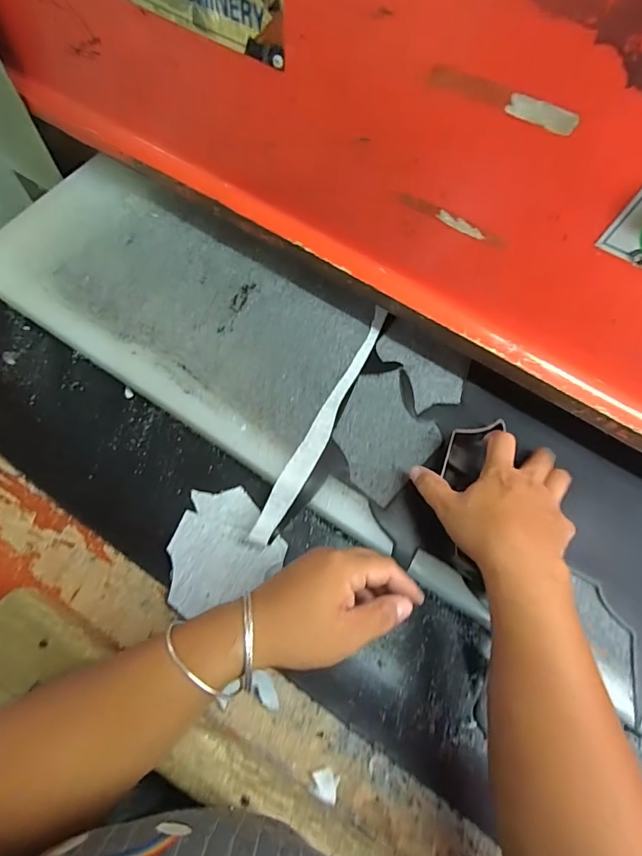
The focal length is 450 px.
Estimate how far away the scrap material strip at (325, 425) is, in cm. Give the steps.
Edges: (386, 315), (254, 544)
Actual size ≈ 27.6 cm
Size in the image = sqrt((386 - 254)^2 + (544 - 315)^2) = 264 px
Distance = focal length * actual size / size in the image = 450 * 27.6 / 264 = 47.0 cm
